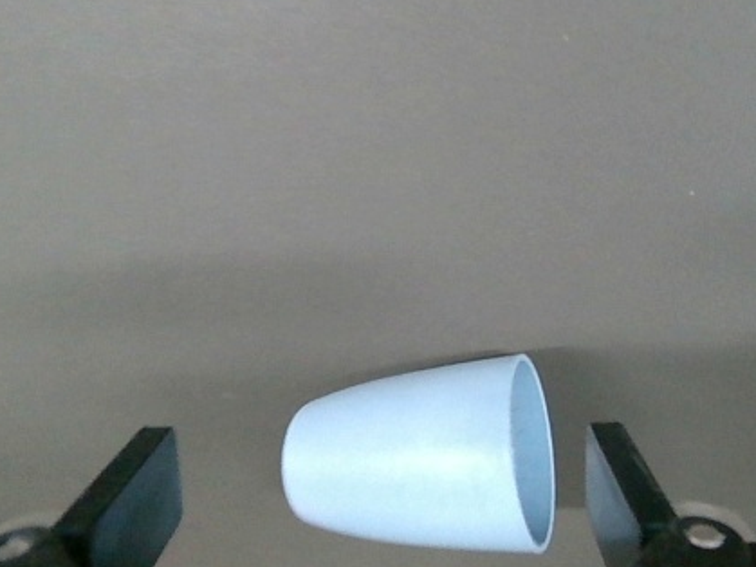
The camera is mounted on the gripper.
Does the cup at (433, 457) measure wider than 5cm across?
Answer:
yes
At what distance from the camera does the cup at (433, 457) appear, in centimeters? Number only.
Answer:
26.7
